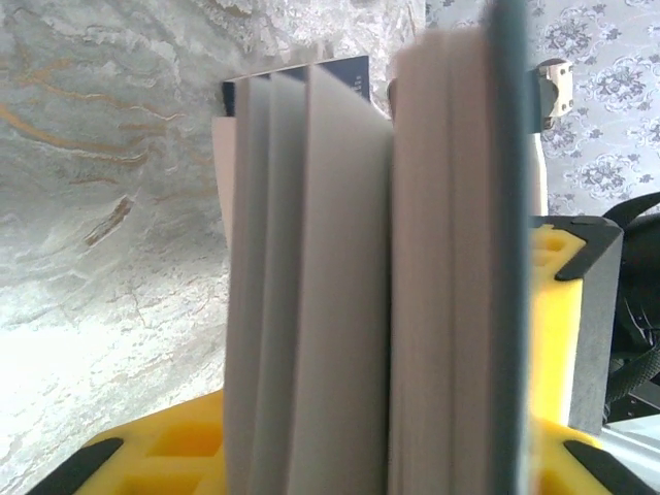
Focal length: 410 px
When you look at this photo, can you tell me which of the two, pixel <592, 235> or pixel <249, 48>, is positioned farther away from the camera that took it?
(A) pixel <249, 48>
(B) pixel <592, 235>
A
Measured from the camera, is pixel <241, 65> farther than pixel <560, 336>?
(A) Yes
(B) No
A
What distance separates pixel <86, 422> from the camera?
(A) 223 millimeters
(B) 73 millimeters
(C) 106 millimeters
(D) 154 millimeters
D
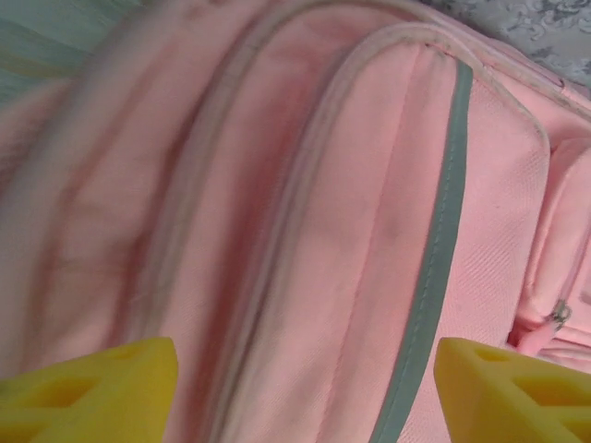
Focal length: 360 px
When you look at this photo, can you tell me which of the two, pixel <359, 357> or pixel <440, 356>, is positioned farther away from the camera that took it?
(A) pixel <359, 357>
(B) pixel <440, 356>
A
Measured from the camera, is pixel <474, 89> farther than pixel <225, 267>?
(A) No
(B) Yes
B
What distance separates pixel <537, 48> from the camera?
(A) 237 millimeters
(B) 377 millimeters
A
